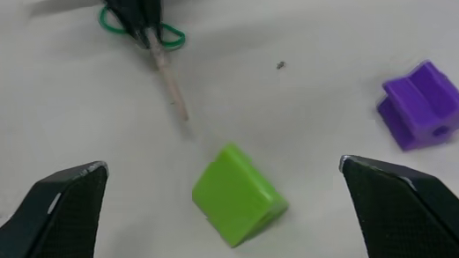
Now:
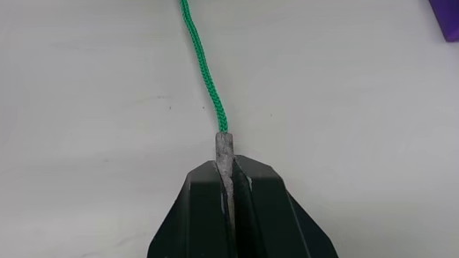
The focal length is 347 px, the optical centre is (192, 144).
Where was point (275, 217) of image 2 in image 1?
on the gripper
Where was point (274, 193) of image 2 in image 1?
on the gripper
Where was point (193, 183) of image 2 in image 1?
on the gripper
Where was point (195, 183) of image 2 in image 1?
on the gripper
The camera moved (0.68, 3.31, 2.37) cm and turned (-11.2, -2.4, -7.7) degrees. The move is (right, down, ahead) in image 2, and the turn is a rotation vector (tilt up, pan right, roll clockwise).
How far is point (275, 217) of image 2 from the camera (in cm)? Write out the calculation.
Match in image 1: it moves with the camera, so can't triangulate
Depth by eye ≈ 6.7 cm
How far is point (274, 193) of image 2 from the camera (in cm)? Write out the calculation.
Match in image 1: it moves with the camera, so can't triangulate
Depth by eye ≈ 7.3 cm
